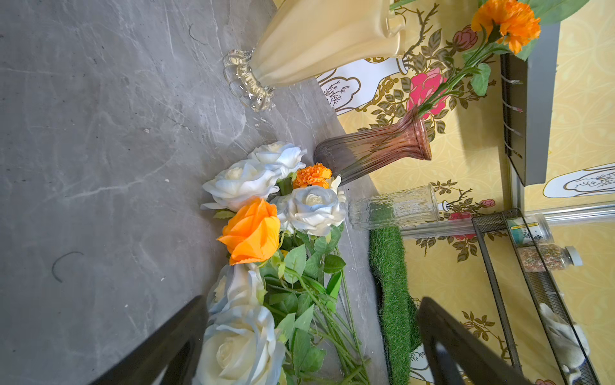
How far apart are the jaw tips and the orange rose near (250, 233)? About 122 millimetres
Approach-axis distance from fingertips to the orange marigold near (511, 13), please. About 245 millimetres
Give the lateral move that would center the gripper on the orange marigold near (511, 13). Right by 236 millimetres
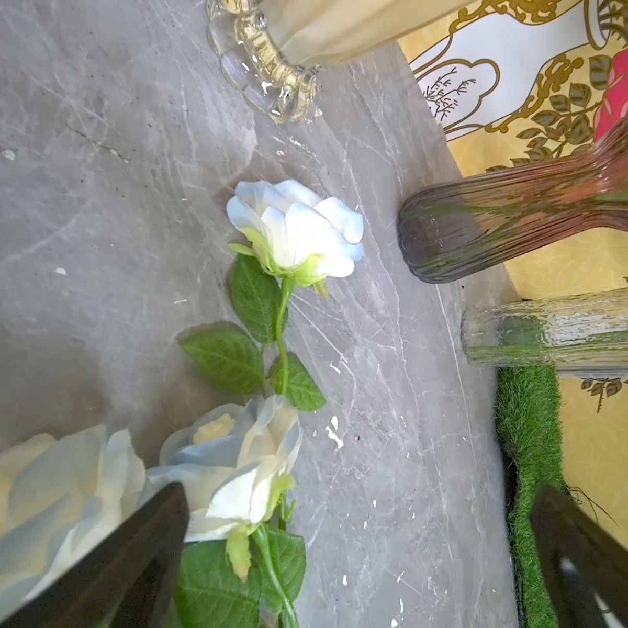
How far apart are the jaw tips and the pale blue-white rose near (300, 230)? About 146 millimetres
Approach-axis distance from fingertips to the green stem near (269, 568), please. About 47 millimetres
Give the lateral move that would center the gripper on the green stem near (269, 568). Left by 46 millimetres
